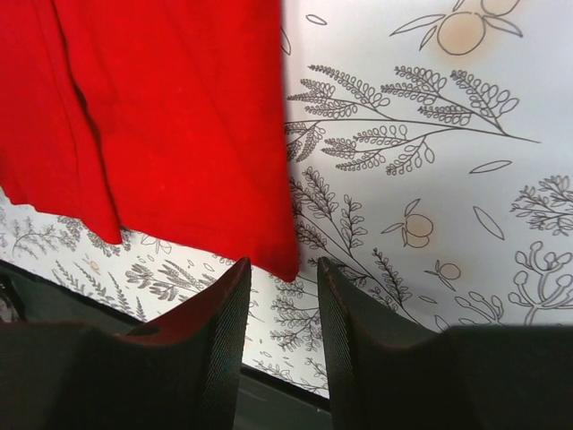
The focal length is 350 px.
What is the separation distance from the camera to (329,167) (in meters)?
0.130

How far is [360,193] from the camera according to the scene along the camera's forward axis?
129 mm

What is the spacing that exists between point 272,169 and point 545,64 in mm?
87

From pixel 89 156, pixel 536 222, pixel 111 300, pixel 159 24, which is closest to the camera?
pixel 536 222

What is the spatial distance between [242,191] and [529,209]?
0.332 feet

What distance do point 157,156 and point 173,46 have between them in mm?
51

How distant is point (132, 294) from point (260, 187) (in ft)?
0.523

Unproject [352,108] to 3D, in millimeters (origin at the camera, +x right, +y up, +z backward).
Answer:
(22, 37, -117)

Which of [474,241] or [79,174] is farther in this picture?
[79,174]

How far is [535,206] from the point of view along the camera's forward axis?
0.103 meters

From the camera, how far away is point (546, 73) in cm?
8.9

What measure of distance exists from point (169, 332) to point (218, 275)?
12.0cm

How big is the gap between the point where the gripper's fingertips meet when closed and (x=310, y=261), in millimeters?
13

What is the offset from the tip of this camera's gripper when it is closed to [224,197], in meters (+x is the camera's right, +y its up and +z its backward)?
(-0.026, 0.028, -0.005)

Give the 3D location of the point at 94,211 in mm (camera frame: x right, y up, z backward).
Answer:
(-111, 4, -202)

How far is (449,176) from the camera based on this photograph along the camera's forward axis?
111 millimetres

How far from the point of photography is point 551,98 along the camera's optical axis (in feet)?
0.297

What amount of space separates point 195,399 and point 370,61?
0.333 ft

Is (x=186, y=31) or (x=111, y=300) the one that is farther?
(x=111, y=300)

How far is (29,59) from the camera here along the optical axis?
183mm

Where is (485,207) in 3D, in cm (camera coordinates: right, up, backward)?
(6.3, 0.4, -11.0)

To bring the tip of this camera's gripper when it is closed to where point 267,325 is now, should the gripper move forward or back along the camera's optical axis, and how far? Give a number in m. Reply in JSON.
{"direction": "forward", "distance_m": 0.040}

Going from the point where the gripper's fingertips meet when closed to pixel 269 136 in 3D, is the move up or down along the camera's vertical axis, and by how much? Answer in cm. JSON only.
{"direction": "up", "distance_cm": 4.9}

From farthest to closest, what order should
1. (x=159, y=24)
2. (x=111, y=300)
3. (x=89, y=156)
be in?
(x=111, y=300), (x=89, y=156), (x=159, y=24)

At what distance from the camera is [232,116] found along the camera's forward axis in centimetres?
12.9

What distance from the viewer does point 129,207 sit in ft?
0.619

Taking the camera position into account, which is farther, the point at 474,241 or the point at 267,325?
the point at 267,325
